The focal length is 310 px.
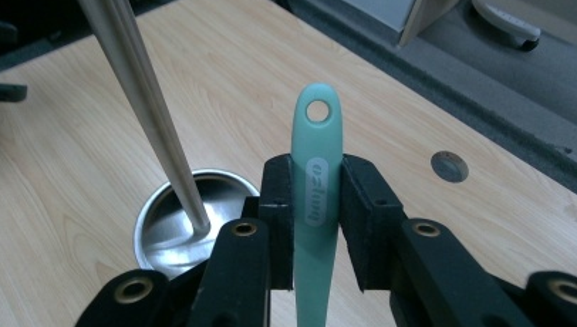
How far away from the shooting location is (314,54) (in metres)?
0.513

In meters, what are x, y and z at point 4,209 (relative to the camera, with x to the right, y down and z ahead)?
(-0.317, 0.052, 0.344)

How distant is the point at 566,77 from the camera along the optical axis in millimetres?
1482

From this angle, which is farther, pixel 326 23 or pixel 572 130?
pixel 326 23

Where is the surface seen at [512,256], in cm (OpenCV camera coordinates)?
(25.2, 10.5, 34.5)

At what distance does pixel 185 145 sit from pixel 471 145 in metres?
0.389

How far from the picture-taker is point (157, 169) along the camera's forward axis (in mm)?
383

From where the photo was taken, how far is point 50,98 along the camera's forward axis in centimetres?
43.5

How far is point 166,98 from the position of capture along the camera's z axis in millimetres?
444

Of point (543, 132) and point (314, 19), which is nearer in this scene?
point (543, 132)

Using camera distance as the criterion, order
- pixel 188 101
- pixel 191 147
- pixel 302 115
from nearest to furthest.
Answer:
1. pixel 302 115
2. pixel 191 147
3. pixel 188 101

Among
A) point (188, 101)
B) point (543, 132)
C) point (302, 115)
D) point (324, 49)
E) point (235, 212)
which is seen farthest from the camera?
point (543, 132)

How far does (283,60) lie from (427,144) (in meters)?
0.256

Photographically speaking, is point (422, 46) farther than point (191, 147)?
Yes

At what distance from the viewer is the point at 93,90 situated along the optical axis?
0.447m

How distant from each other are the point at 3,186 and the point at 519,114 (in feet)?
5.499

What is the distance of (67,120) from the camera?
1.366 feet

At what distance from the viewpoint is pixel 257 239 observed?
66 mm

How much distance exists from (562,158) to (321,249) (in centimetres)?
157.0

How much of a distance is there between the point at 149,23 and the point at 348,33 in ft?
4.122

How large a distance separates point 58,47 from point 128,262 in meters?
1.485

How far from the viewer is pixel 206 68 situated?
0.480 meters

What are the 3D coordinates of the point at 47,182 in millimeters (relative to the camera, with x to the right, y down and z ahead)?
(-286, 23, 365)
